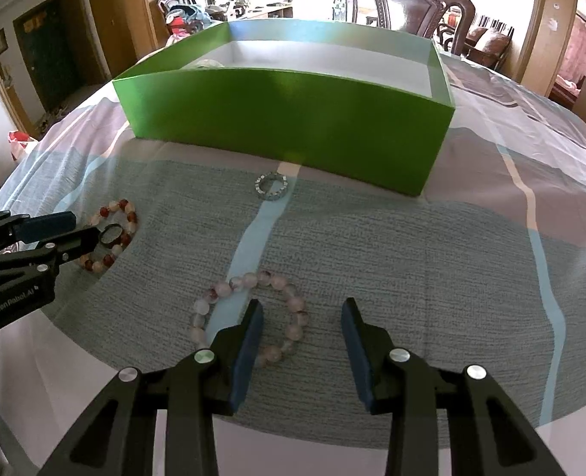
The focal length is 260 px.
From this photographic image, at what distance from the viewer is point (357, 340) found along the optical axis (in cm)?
8.9

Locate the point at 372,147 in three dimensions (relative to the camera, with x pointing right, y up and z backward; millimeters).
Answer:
(48, 56, -149)

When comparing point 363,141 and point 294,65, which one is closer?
point 363,141

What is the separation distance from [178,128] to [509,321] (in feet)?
0.928

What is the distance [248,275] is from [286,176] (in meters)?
0.077

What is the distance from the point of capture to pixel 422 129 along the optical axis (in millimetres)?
125

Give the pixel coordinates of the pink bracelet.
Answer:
(297, 304)

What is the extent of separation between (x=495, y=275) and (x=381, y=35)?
0.922 ft

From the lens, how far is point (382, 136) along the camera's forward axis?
0.459 ft

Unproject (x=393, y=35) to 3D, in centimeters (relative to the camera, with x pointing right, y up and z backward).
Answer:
(11.4, 23.6, -22.2)

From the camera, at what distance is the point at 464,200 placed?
0.544 ft

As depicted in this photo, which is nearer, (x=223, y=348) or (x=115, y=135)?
(x=223, y=348)

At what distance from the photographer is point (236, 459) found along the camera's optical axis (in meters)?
0.087

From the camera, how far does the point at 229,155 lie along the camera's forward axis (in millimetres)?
197

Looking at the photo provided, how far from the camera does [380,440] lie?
0.296ft

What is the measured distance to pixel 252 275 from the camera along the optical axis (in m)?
0.140

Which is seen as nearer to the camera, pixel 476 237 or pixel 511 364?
pixel 511 364

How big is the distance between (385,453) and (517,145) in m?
0.338
